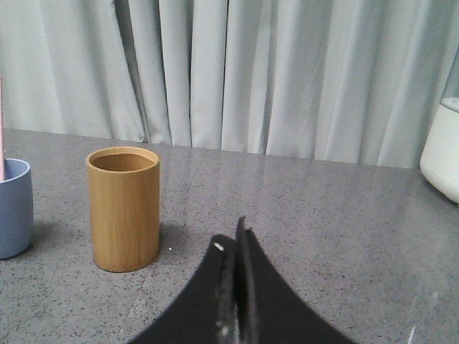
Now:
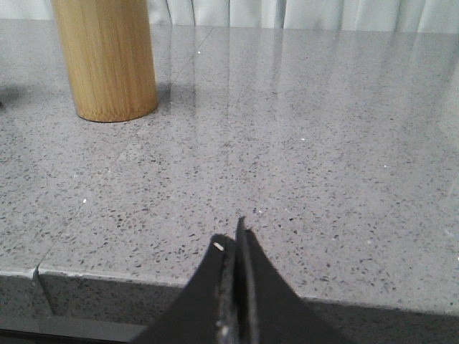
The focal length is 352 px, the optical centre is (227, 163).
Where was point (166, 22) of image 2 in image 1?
[167, 143]
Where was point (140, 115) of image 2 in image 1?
[145, 264]
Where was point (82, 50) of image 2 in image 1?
[107, 223]
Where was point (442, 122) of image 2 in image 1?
[382, 281]
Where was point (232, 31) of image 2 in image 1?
[222, 156]
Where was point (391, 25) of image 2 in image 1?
[355, 158]
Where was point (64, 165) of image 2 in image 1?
[86, 322]
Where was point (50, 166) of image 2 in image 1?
[75, 323]
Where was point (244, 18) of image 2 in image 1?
[233, 144]
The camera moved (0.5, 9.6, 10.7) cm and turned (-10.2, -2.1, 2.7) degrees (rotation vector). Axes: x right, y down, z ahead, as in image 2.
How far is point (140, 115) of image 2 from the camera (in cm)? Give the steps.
Same point in image 1: (145, 264)
Lens distortion: small
Corrected for the turn = (145, 264) rotated by (10.2, 2.1, -2.7) degrees = (164, 202)
Shift in y = 202 − 115 = 87 px
Pixels from centre = 202 − 163 = 39 px
Depth = (focal length × move down − pixels from centre × move ahead) ÷ shift = (352 × 9.6 − 39 × 10.7) ÷ 87 = (3379.2 − 417.3) ÷ 87 = 2961.9 ÷ 87 = 34.0 cm
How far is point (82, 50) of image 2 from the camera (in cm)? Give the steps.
Same point in image 1: (107, 223)
Lens distortion: small
Corrected for the turn = (107, 223) rotated by (10.2, 2.1, -2.7) degrees = (124, 165)
Shift in y = 165 − 50 = 115 px
Pixels from centre = 165 − 163 = 2 px
Depth = (focal length × move down − pixels from centre × move ahead) ÷ shift = (352 × 9.6 − 2 × 10.7) ÷ 115 = (3379.2 − 21.4) ÷ 115 = 3357.8 ÷ 115 = 29.2 cm
